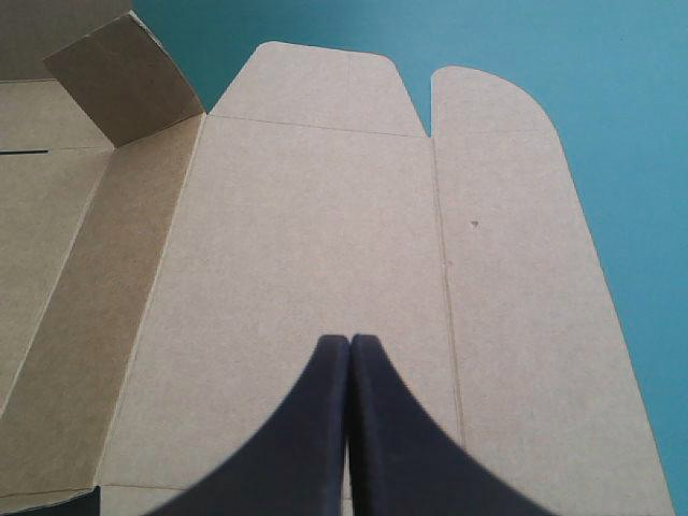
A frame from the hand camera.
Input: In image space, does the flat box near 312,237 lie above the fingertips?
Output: Yes.
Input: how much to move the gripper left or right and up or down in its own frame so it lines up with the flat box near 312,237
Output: Shift 2.3 cm left and 5.6 cm down.
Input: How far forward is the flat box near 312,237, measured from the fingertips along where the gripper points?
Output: About 23.2 cm.
